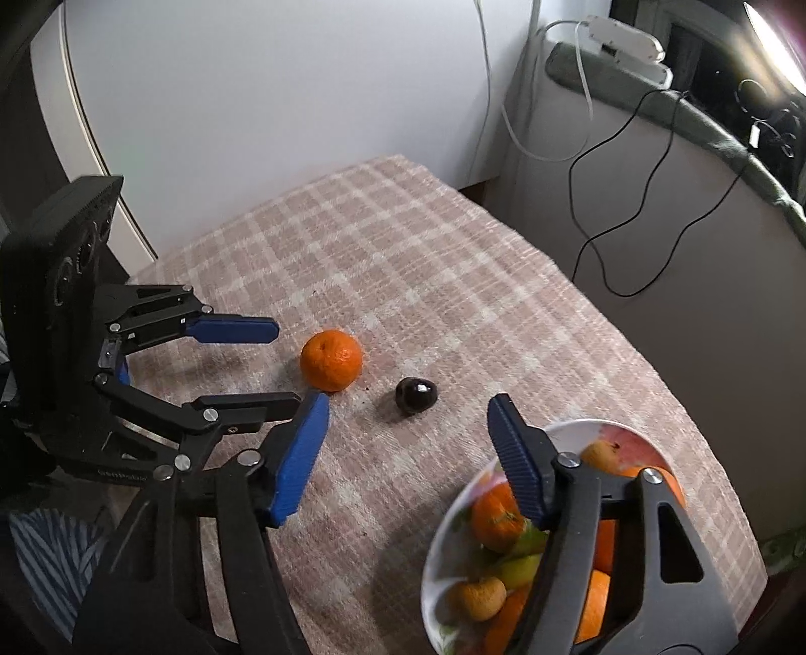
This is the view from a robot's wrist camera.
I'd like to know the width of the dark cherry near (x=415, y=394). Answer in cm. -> roughly 2.6 centimeters
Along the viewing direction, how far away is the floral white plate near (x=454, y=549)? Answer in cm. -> roughly 12.2 centimeters
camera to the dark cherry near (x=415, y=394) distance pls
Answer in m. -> roughly 0.178 meters
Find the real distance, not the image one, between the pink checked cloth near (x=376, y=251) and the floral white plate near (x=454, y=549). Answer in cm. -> roughly 23.5 centimeters
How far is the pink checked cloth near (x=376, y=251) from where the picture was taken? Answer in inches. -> roughly 10.6 inches
